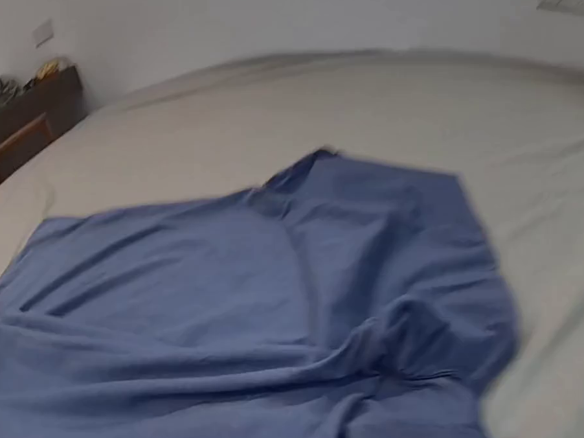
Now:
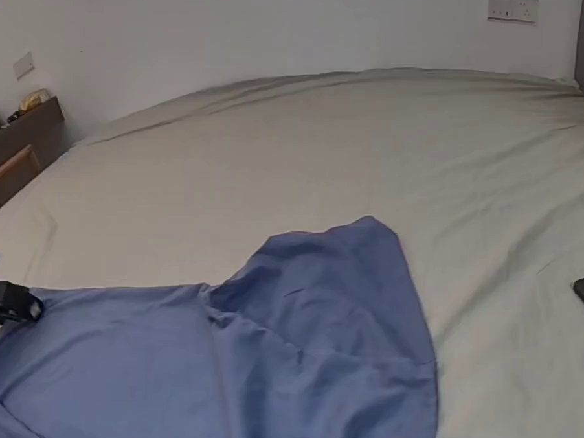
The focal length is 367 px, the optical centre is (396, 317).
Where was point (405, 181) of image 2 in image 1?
[459, 170]
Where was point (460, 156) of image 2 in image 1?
[520, 146]
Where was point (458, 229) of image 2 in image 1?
[530, 236]
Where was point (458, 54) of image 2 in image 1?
[506, 40]
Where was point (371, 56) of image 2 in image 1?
[411, 36]
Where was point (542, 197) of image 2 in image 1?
out of view
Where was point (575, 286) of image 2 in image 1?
out of view
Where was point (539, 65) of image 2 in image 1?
out of view
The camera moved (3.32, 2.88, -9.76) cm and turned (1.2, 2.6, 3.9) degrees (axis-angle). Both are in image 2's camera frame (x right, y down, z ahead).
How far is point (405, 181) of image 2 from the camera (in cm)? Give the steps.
Same point in image 1: (459, 170)
Lens distortion: too large to triangulate
Depth by eye ≈ 53.1 cm
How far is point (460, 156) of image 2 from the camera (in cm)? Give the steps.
Same point in image 1: (520, 146)
Lens distortion: too large to triangulate
Depth by eye ≈ 59.0 cm
